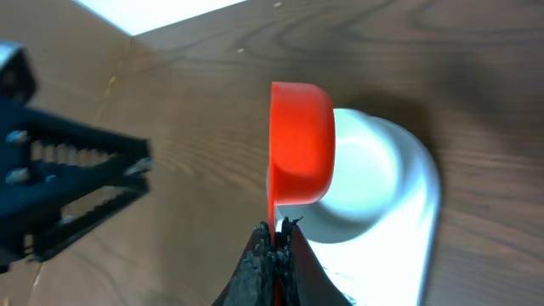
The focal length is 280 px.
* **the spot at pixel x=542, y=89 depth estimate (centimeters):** 23.5
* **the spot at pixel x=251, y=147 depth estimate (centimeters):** 41.2
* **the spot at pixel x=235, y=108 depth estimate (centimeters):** 45.7
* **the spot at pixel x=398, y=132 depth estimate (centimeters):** 25.7
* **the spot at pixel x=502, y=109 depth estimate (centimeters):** 24.7
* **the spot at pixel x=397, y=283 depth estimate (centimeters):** 23.6
